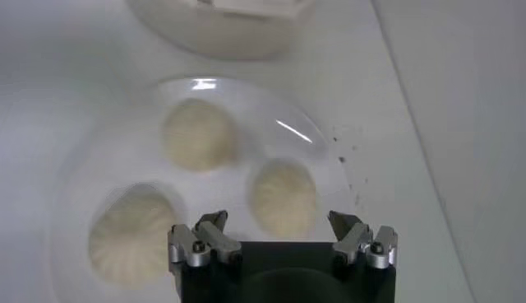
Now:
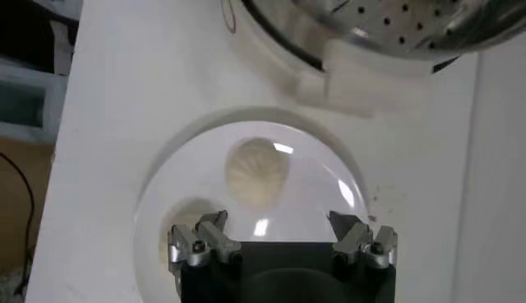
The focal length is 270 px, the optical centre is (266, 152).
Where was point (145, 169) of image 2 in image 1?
[57, 158]
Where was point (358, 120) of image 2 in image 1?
[294, 66]
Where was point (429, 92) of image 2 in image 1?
[353, 32]
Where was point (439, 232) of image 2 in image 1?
[409, 161]
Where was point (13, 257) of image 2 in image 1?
out of view
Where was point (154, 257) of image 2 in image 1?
[85, 264]
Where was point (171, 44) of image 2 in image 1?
[71, 20]
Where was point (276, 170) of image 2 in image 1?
[220, 127]
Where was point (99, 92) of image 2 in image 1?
out of view
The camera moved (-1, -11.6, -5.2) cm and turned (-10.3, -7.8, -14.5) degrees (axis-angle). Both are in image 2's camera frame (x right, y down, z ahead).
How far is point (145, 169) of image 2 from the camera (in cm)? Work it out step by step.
Match in image 1: (57, 158)
Lens distortion: small
Corrected for the turn = (57, 158) rotated by (10.3, 7.8, 14.5) degrees = (116, 66)
Disparity in y = 66 - 169 = -103 px
Pixels from centre = 66 - 152 = -86 px
Depth = (focal length * move down - pixels from centre * move ahead) / disparity = (270 * (-11.6) - (-86) * (-5.2)) / (-103) = (-3132 - 447.2) / (-103) = -3579.2 / (-103) = 34.7 cm
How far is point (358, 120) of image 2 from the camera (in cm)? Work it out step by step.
Match in image 1: (294, 66)
Lens distortion: small
Corrected for the turn = (294, 66) rotated by (10.3, 7.8, 14.5) degrees = (365, 22)
Disparity in y = 22 - 120 = -98 px
Pixels from centre = 22 - 152 = -130 px
Depth = (focal length * move down - pixels from centre * move ahead) / disparity = (270 * (-11.6) - (-130) * (-5.2)) / (-98) = (-3132 - 676) / (-98) = -3808 / (-98) = 38.9 cm
